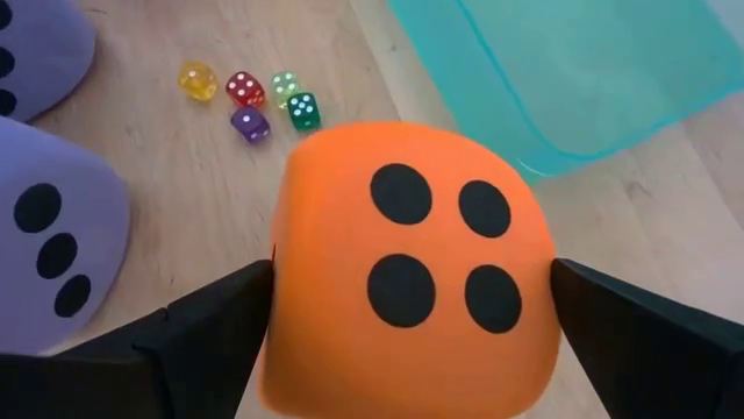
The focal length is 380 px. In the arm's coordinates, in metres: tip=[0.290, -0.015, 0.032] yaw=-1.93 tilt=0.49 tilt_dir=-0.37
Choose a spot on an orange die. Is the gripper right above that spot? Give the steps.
Orange die: pixel (406, 268)
Spot straight below the gripper: (410, 276)
Gap right in the picture ≈ -0.003 m
Gap up in the picture ≈ 0.003 m
Picture right, in the arm's axes = (cos(yaw), sin(yaw)) = (cos(-1.93), sin(-1.93)) = (-0.352, -0.936)
Picture up, in the arm's axes = (-sin(yaw), cos(yaw)) = (0.936, -0.352)
Move = gap right × picture right + gap up × picture up = -0.003 × (-0.352, -0.936) + 0.003 × (0.936, -0.352) = (0.004, 0.002) m
Target = tip + move = (0.290, -0.015) + (0.004, 0.002) = (0.294, -0.013) m
Length of the move = √(0.004² + 0.002²) = 0.004 m
Lined up (within 0.02 m)? 0.004 < 0.02, so yes
